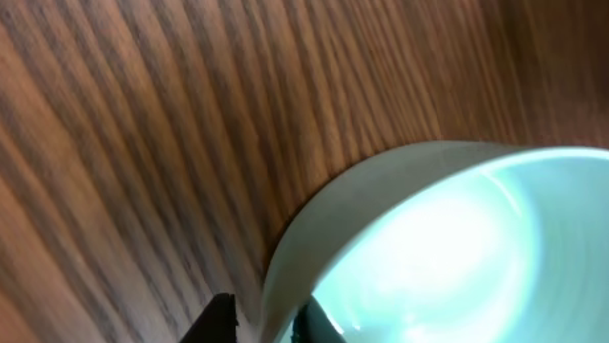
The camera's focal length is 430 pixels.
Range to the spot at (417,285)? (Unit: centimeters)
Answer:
about 15.0 cm
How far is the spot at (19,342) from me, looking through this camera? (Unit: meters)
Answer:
about 0.122 m
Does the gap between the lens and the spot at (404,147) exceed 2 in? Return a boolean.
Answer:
true
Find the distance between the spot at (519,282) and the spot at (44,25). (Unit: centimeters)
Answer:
about 16.7 cm
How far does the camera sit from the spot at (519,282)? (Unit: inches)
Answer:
about 6.2 in
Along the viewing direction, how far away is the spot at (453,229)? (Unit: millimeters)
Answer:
about 144 mm
